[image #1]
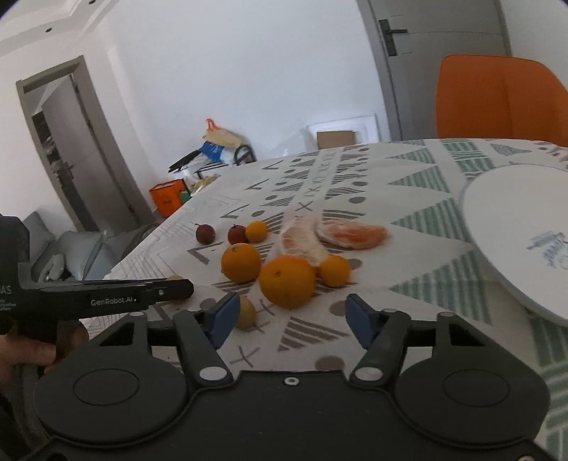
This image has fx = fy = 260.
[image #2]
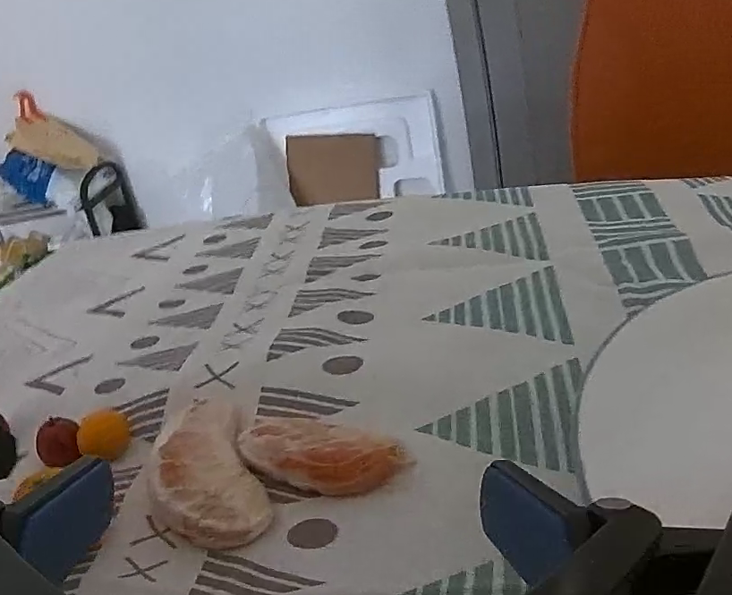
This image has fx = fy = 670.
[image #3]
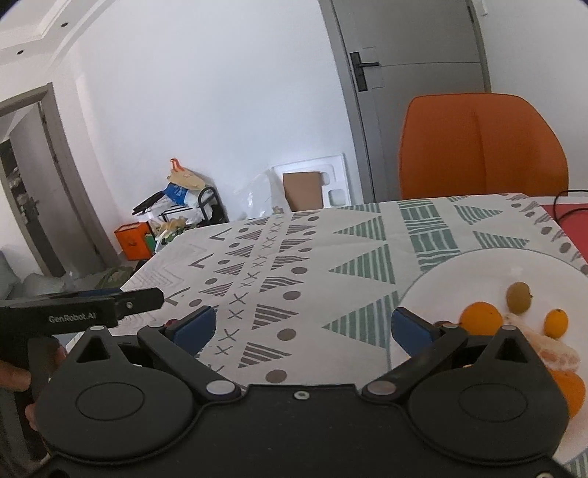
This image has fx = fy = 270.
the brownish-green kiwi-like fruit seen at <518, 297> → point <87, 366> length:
271 millimetres.
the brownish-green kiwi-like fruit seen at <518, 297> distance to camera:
175 millimetres.
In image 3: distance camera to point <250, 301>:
291 millimetres.
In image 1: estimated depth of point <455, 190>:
252 millimetres.
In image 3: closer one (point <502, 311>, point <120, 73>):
Point <502, 311>.
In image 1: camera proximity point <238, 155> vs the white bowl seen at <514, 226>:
The white bowl seen at <514, 226>.
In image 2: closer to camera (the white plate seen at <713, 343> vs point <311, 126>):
The white plate seen at <713, 343>.
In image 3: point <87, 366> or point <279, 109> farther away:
Point <279, 109>.
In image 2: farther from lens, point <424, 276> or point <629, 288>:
Point <424, 276>.
